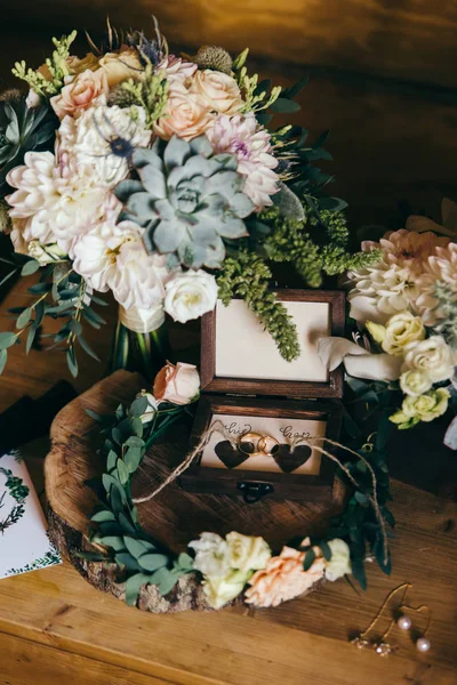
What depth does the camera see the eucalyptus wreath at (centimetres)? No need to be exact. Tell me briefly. The depth is 86 centimeters.
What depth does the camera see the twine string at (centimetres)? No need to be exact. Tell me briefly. The depth is 92 centimeters.
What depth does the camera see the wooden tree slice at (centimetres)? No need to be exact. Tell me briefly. The depth is 93 centimeters.
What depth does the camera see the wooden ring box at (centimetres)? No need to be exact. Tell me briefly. The depth is 95 centimeters.
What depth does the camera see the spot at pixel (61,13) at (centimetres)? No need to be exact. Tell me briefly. The depth is 117 centimeters.
